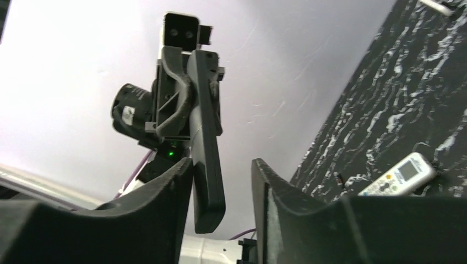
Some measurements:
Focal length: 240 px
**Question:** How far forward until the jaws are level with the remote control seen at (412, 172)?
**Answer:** It's 10.1 cm.

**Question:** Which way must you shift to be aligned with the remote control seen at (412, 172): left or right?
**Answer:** I'd say right.

